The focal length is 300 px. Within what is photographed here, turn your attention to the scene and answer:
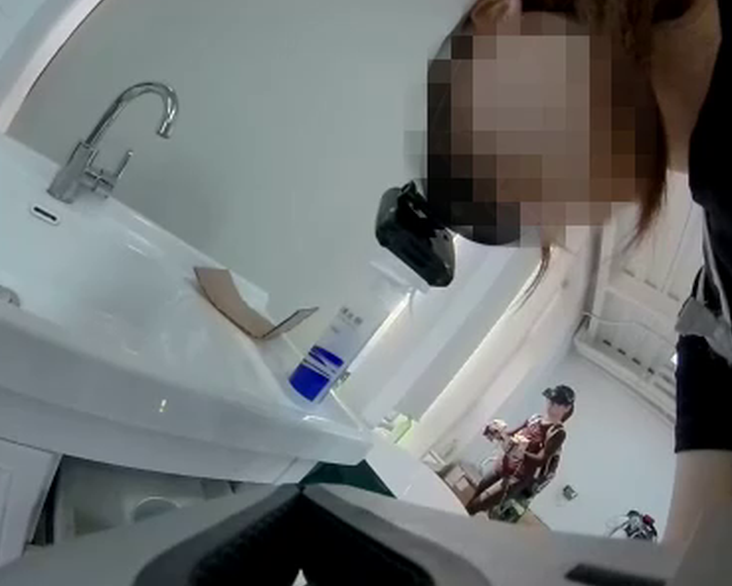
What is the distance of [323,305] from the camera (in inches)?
46.78

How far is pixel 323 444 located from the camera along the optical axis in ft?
1.074

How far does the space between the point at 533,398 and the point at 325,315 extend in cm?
350.6

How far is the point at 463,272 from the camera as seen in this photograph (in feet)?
4.968

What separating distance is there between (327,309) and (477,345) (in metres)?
1.542

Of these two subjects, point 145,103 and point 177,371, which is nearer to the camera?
point 177,371

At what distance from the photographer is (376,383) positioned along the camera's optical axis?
1.416 metres

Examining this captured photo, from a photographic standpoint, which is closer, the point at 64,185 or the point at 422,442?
the point at 64,185

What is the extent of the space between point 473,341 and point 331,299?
1425 mm

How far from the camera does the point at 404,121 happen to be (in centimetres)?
107.4

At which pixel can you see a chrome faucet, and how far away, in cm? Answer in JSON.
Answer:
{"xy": [76, 173], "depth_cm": 35.4}

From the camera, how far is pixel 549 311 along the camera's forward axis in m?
3.132

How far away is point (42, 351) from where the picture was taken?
113 millimetres

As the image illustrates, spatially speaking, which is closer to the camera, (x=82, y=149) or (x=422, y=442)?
(x=82, y=149)

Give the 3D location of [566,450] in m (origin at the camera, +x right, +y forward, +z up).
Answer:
(2.592, 3.212, -1.813)

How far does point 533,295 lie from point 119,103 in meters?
2.708

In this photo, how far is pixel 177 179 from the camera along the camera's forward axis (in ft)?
2.208

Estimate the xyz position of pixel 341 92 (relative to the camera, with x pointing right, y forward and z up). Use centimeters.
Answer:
(-5.3, 87.7, 63.0)
